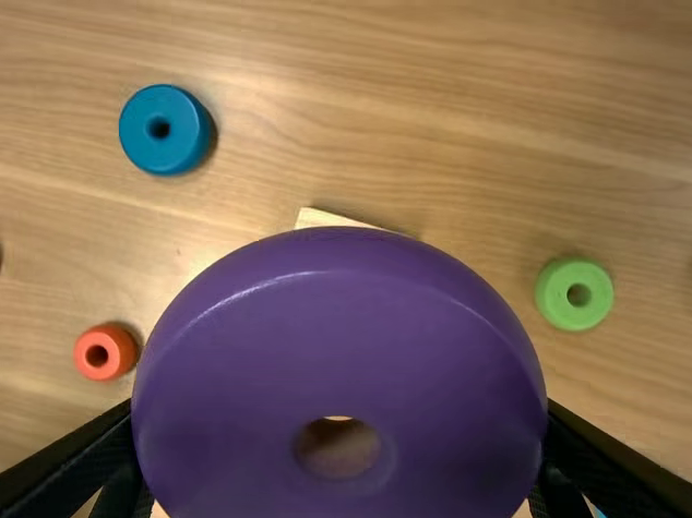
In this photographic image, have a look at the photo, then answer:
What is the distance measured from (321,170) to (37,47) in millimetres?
245

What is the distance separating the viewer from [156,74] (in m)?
0.324

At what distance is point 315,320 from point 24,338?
0.376 metres

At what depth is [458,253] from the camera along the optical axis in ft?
1.057

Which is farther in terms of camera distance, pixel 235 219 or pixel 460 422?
pixel 235 219

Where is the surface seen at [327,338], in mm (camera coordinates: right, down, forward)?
(-3, 12, 65)

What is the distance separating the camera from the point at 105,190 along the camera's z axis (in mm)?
329

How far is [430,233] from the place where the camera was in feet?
1.057

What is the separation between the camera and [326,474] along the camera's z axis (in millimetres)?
74

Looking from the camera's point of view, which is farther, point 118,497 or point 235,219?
point 235,219

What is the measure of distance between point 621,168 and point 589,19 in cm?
11.3

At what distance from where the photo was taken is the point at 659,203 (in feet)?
1.038

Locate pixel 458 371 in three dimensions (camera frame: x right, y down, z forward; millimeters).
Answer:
(18, 18, 68)

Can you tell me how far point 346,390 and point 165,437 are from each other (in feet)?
0.106

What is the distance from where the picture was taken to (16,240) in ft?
1.090

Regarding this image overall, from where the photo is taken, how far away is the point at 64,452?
0.200 ft

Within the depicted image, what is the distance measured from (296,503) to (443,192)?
27.6 centimetres

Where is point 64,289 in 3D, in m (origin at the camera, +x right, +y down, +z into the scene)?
(-0.225, 0.024, 0.332)

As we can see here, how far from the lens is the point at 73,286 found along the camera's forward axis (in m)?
0.332

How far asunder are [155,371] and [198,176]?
0.934 ft

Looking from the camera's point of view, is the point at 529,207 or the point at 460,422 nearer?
the point at 460,422
